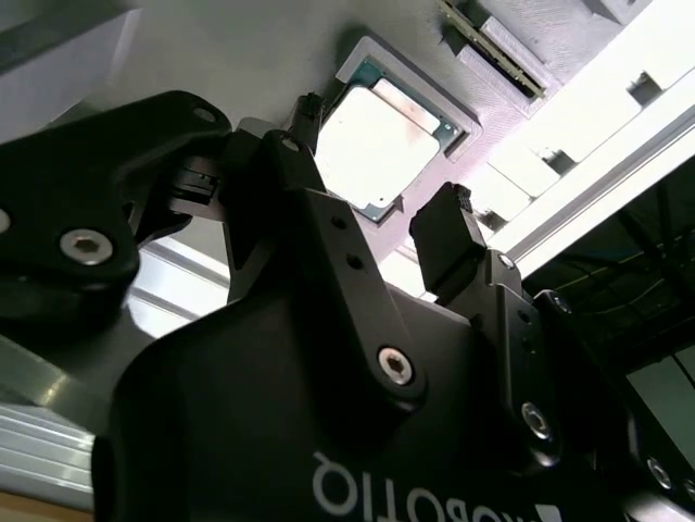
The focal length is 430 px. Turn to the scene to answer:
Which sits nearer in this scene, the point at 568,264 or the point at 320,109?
the point at 320,109

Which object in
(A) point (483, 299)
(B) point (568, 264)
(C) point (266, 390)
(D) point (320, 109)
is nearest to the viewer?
(C) point (266, 390)

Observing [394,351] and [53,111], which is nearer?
[394,351]

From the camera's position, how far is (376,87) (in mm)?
155

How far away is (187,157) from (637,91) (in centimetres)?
17.7

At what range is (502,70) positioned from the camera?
0.14 m

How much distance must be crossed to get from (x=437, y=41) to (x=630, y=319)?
161.6cm

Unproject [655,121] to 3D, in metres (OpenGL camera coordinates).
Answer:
(0.130, 0.058, -0.178)

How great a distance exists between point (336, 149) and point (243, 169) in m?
0.07

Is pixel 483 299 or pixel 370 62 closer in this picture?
pixel 483 299

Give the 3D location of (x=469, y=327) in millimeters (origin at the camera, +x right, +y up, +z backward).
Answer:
(29, -16, -100)

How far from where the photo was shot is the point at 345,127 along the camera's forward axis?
165mm

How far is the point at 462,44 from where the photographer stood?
137mm

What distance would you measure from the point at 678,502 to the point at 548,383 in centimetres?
3.1

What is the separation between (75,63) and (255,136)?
2.54 inches

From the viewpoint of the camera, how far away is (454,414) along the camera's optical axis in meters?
0.08

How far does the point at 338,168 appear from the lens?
0.18 meters

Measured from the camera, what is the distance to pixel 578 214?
0.21 m

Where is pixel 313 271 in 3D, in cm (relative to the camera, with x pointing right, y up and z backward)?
(-0.6, -0.2, -8.2)

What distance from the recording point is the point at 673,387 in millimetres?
1019

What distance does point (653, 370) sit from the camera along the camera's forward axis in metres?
1.07

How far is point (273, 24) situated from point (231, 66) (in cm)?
2.2

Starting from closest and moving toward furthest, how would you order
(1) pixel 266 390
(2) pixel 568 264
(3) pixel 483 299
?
1. (1) pixel 266 390
2. (3) pixel 483 299
3. (2) pixel 568 264
